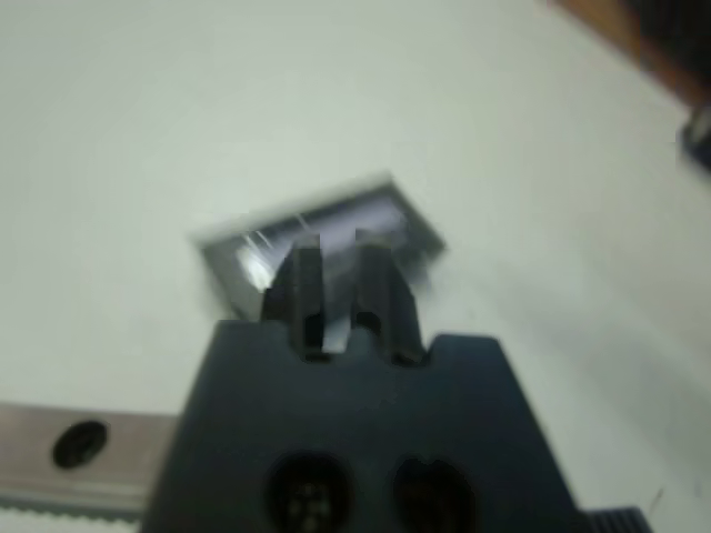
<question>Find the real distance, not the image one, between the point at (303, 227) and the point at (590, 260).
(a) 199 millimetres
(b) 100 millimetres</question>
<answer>(a)</answer>
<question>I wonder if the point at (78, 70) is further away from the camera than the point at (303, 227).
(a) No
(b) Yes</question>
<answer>(b)</answer>
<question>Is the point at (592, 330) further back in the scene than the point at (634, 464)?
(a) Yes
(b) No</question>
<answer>(a)</answer>
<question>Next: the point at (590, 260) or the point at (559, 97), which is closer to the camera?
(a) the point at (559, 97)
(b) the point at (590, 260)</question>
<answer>(b)</answer>
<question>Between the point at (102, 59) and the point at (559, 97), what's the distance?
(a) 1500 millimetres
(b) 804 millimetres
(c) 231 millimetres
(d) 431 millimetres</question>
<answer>(d)</answer>
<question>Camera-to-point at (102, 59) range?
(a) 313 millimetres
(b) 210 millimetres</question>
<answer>(b)</answer>
